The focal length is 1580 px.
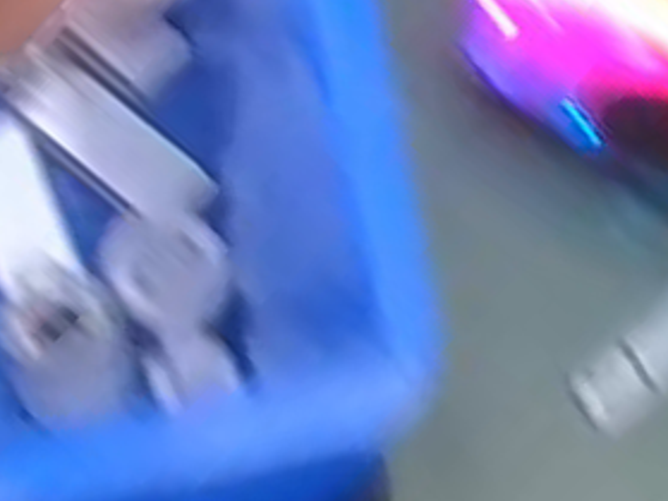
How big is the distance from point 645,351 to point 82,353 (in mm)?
299

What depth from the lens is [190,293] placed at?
0.750 metres

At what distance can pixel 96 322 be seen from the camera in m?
0.724

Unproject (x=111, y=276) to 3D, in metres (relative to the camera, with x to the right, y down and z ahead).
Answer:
(-0.107, 0.013, 0.758)

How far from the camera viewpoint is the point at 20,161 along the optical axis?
2.553 feet

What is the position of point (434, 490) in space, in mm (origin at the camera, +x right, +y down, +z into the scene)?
(32, 76, 501)

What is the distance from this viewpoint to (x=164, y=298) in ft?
2.467

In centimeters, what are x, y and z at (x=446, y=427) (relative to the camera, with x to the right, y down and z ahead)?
(3.6, 5.7, 50.6)

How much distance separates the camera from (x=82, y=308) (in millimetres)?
726

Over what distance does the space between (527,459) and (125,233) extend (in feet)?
1.016

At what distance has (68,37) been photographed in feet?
2.577

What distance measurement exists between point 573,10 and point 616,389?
12.3 cm

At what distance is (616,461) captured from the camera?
1.668 ft

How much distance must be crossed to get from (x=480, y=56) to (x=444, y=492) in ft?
0.471

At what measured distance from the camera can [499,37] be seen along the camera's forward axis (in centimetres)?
51.8

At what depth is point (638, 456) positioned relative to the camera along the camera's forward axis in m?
0.509

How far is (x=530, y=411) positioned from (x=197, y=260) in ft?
0.914
